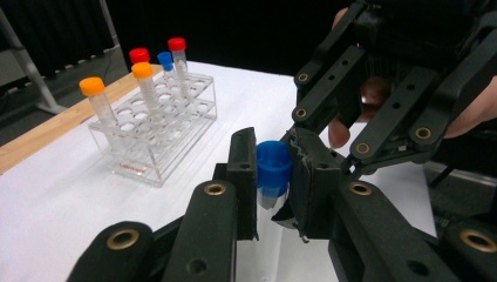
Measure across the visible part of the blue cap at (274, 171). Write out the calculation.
Real size ≈ 2.1 cm
Edges: (274, 141), (274, 197)
Size in pixels = 197 - 141 = 56 px
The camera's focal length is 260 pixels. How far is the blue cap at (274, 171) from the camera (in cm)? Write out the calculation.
Depth = focal length * real size / size in pixels = 260 * 2.1 / 56 = 9.8 cm
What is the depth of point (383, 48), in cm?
12.8
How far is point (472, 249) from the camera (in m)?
0.052
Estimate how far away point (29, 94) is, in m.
1.746
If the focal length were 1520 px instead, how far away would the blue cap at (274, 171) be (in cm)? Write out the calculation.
Depth = focal length * real size / size in pixels = 1520 * 2.1 / 56 = 57.0 cm
